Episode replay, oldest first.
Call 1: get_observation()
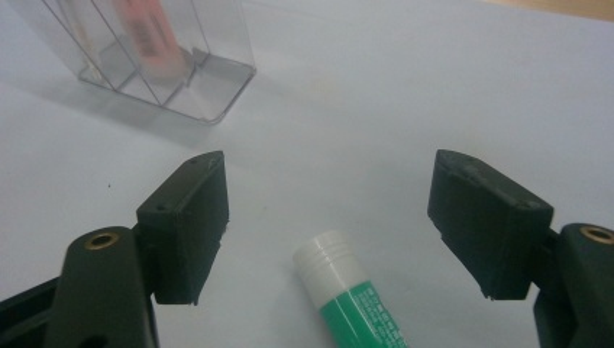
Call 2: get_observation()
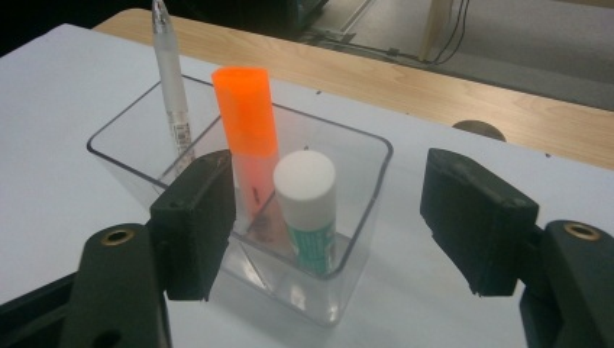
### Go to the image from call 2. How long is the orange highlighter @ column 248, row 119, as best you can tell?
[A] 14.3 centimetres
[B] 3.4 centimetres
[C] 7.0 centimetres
C

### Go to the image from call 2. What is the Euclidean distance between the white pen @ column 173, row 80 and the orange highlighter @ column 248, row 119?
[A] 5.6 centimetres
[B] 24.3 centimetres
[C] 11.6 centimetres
A

